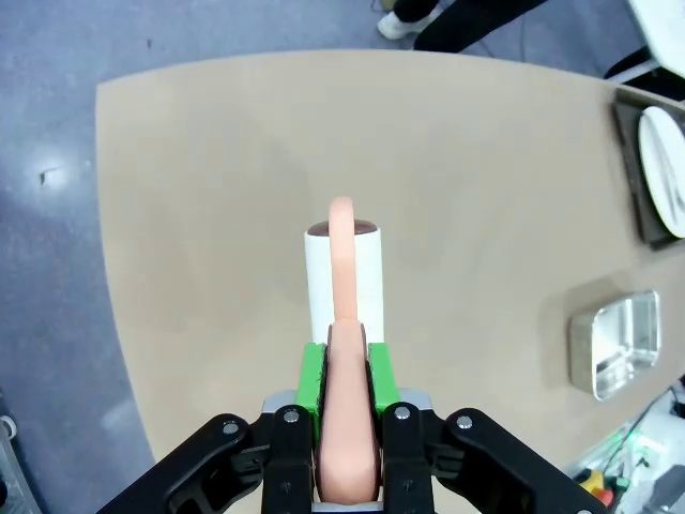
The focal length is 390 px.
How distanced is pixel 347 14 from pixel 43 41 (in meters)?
1.16

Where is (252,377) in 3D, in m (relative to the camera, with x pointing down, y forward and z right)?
(0.111, 0.359, -0.086)

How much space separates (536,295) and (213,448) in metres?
0.45

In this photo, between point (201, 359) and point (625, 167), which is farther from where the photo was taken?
point (625, 167)

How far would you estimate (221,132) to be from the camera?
361 millimetres

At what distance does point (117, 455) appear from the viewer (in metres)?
1.01

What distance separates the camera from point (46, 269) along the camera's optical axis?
0.97 meters

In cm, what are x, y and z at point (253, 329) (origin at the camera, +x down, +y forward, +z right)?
(6.3, 36.2, -8.4)

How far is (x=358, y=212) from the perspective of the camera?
393 mm

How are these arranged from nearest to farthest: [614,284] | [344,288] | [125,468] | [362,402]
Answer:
[362,402] < [344,288] < [614,284] < [125,468]

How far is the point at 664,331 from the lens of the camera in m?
0.54

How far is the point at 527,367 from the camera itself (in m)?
0.44

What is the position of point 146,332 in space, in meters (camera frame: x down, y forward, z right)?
(0.067, 0.338, -0.187)

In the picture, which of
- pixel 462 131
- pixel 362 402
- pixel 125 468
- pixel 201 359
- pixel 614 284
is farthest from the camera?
pixel 125 468

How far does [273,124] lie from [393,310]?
8.91 inches

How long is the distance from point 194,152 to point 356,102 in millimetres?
180

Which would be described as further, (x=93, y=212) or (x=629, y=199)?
(x=93, y=212)

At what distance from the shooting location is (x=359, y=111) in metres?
0.40

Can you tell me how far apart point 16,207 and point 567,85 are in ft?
4.84

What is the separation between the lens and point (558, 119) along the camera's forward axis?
476mm

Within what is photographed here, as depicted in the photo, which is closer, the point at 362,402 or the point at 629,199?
the point at 362,402

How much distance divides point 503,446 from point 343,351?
75mm

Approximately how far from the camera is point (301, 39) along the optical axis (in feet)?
3.97
